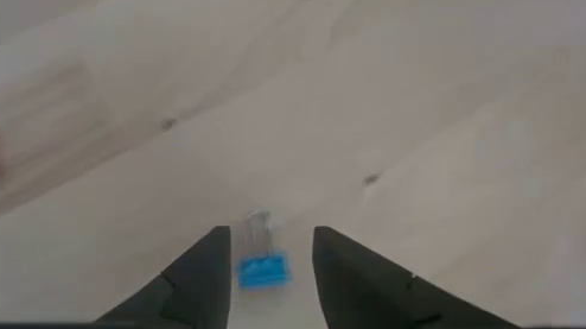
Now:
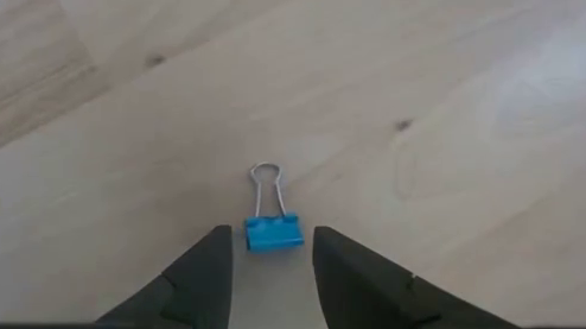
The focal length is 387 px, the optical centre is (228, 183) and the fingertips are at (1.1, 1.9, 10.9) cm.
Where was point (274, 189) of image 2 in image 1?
[265, 233]
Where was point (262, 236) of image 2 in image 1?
[255, 274]
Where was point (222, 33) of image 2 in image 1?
[225, 101]
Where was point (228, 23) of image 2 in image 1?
[231, 92]
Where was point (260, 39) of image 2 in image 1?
[257, 106]
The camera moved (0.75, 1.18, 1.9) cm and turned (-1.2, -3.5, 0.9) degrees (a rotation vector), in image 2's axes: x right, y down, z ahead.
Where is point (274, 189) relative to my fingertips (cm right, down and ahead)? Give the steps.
Same point in image 1: (265, 233)
Lens distortion: small
Corrected for the turn = (265, 233) rotated by (1.2, 3.5, -0.9) degrees = (290, 224)
Parallax in y = 224 - 189 = 35 px
Pixels from centre = 224 - 183 = 41 px
Depth = (focal length * move down - pixels from centre * move ahead) / parallax = (387 * 1.18 - 41 * 1.9) / 35 = (456.66 - 77.9) / 35 = 378.76 / 35 = 10.8 cm
Right of the camera = (x - centre x) * depth / focal length = (274 - 228) * 10.8 / 387 = 1.3 cm
Down from the camera = (y - centre y) * depth / focal length = (189 - 183) * 10.8 / 387 = 0.2 cm
From the fingertips = (right, down, depth) - fingertips = (1.3, 0.2, 10.8) - (1.1, 1.9, 10.9) = (0.2, -1.7, -0.1) cm
Is that point where the fingertips would close? maybe
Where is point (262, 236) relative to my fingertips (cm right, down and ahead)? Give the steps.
Same point in image 1: (255, 274)
Lens distortion: small
Corrected for the turn = (255, 274) rotated by (1.2, 3.5, -0.9) degrees = (280, 265)
Parallax in y = 265 - 236 = 29 px
Pixels from centre = 265 - 183 = 82 px
Depth = (focal length * move down - pixels from centre * move ahead) / parallax = (387 * 1.18 - 82 * 1.9) / 29 = (456.66 - 155.8) / 29 = 300.86 / 29 = 10.4 cm
Right of the camera = (x - centre x) * depth / focal length = (262 - 228) * 10.4 / 387 = 0.9 cm
Down from the camera = (y - centre y) * depth / focal length = (236 - 183) * 10.4 / 387 = 1.4 cm
From the fingertips = (right, down, depth) - fingertips = (0.9, 1.4, 10.4) - (1.1, 1.9, 10.9) = (-0.2, -0.5, -0.5) cm
Is that point where the fingertips would close? yes
